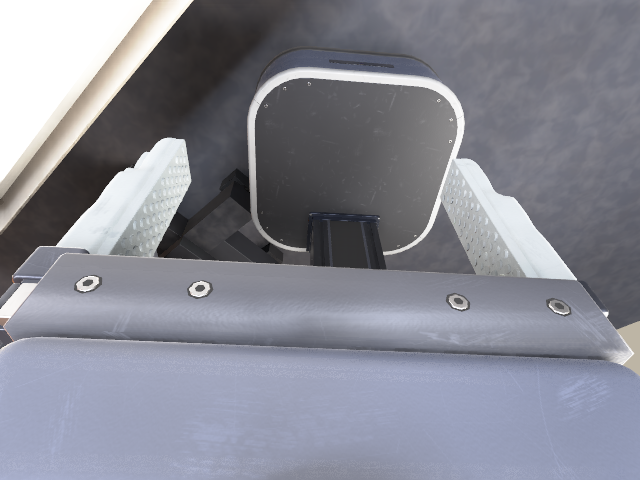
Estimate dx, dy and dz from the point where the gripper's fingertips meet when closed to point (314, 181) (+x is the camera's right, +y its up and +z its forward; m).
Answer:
(-0.013, 0.109, 0.730)

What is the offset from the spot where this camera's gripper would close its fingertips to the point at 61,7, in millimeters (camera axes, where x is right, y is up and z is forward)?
(-169, 122, 84)

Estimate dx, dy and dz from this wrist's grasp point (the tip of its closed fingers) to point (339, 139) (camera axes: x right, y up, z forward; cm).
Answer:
(4.3, 19.1, 66.5)

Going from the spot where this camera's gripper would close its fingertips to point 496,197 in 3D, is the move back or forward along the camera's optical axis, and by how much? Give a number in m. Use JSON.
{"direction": "back", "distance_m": 0.029}

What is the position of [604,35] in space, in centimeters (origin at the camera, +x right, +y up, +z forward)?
(71.0, 51.0, 93.4)

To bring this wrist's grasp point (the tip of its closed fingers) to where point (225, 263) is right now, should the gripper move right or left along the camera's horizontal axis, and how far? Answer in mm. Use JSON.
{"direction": "left", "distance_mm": 19}

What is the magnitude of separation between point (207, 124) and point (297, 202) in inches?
14.65

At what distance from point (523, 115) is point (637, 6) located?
0.321 m

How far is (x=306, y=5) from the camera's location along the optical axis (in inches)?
34.63

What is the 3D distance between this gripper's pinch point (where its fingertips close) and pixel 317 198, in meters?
0.764

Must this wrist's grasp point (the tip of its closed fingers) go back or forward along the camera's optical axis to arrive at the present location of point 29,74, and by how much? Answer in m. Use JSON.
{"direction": "forward", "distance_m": 0.110}

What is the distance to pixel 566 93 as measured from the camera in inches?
40.27

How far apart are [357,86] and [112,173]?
818mm

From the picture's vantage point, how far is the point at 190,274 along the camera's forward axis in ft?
0.244

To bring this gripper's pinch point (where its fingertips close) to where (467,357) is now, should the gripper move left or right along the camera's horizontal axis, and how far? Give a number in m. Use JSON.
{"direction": "right", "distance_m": 0.026}

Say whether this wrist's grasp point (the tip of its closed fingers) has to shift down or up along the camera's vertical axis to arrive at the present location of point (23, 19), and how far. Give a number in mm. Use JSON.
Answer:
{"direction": "up", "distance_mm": 116}

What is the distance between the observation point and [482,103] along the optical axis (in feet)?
3.396

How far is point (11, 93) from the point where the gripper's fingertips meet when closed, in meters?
0.270

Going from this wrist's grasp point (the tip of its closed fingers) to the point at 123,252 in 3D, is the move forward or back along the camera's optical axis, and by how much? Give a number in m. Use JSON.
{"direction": "back", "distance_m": 0.057}

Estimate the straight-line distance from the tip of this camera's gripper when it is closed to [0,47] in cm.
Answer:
26.3
